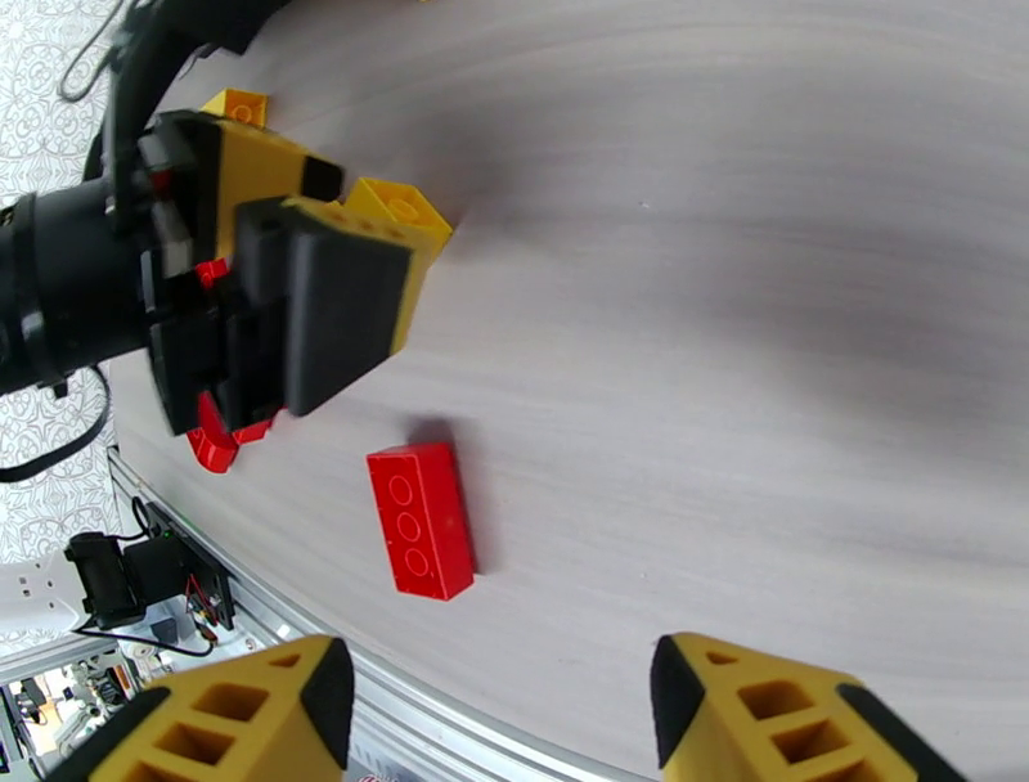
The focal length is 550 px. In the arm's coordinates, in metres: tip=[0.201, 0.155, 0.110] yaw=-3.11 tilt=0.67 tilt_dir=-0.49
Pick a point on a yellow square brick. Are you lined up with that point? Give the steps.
Yellow square brick: at (394, 202)
Going straight down, the gripper lands at: (691, 498)
Error right in the picture ~ -0.111 m
Error up in the picture ~ 0.106 m
Picture right, in the arm's axes = (cos(yaw), sin(yaw)) = (cos(-3.11), sin(-3.11)) = (-1.000, -0.032)
Picture up, in the arm's axes = (-sin(yaw), cos(yaw)) = (0.032, -1.000)
Move = error right * picture right + error up * picture up = -0.111 * (-1.000, -0.032) + 0.106 * (0.032, -1.000) = (0.114, -0.102) m
Goal = tip + move = (0.201, 0.155) + (0.114, -0.102) = (0.315, 0.053) m
Distance to move = sqrt(0.114**2 + (-0.102)**2) = 0.153 m
Lined up (within 0.02 m)? 0.153 >= 0.02, so no
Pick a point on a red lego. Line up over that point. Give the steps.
Red lego: at (416, 486)
Going straight down, the gripper lands at: (691, 498)
Error right in the picture ~ -0.105 m
Error up in the picture ~ -0.008 m (as if seen from straight overhead; perspective puts the point's pixel above the landing spot)
Picture right, in the arm's axes = (cos(yaw), sin(yaw)) = (cos(-3.11), sin(-3.11)) = (-1.000, -0.032)
Picture up, in the arm's axes = (-sin(yaw), cos(yaw)) = (0.032, -1.000)
Move = error right * picture right + error up * picture up = -0.105 * (-1.000, -0.032) + (-0.008) * (0.032, -1.000) = (0.105, 0.011) m
Goal = tip + move = (0.201, 0.155) + (0.105, 0.011) = (0.306, 0.166) m
Distance to move = sqrt(0.105**2 + 0.011**2) = 0.106 m
Lined up before the move (within 0.02 m)? 0.106 >= 0.02, so no
